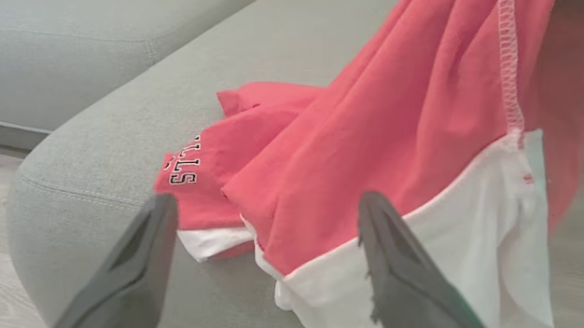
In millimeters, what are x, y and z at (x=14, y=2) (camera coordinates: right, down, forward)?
(-679, -396, 1074)

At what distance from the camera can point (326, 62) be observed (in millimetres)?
673

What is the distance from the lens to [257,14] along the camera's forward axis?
0.943 meters

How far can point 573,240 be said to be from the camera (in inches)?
35.10

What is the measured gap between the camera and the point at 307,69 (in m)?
0.654

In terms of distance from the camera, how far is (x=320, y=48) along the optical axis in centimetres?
72.8

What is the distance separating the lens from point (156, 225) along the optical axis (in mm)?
98

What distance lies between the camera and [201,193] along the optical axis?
0.396m

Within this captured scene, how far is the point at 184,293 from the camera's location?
1.471ft

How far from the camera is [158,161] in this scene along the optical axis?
18.37 inches

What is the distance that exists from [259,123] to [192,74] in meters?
0.305

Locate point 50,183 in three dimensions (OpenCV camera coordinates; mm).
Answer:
(-261, 21, 484)

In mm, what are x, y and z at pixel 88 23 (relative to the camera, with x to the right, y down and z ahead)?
(-434, -298, 946)
